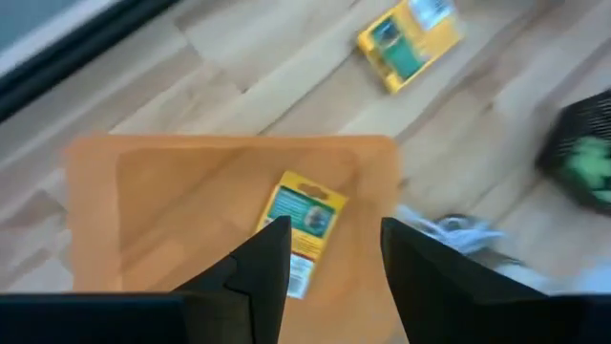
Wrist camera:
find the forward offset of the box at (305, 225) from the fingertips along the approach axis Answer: approximately 6.9 inches
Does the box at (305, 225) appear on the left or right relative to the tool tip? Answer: left
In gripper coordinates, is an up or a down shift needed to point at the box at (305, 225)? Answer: down
